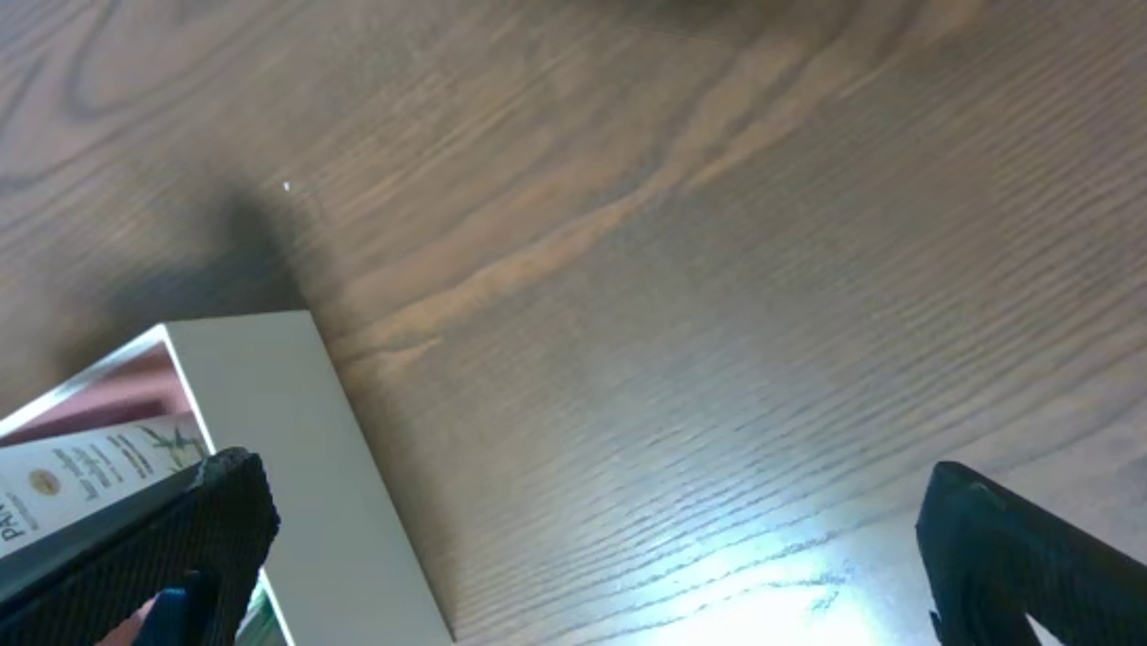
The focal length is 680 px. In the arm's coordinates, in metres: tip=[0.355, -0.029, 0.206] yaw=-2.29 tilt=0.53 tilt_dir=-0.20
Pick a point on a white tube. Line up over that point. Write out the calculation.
White tube: at (47, 489)
Where the gripper would land: (724, 358)
Error right in the picture ≈ -0.226 m
Error up in the picture ≈ -0.042 m
Picture right, in the arm's axes = (cos(yaw), sin(yaw)) = (cos(-2.29), sin(-2.29)) = (-0.659, -0.752)
Picture up, in the arm's axes = (-sin(yaw), cos(yaw)) = (0.752, -0.659)
Move = error right * picture right + error up * picture up = -0.226 * (-0.659, -0.752) + (-0.042) * (0.752, -0.659) = (0.117, 0.198) m
Target = tip + move = (0.355, -0.029) + (0.117, 0.198) = (0.472, 0.169) m
Distance to move = sqrt(0.117^2 + 0.198^2) = 0.230 m
Already lined up (within 0.02 m)? 0.230 >= 0.02, so no
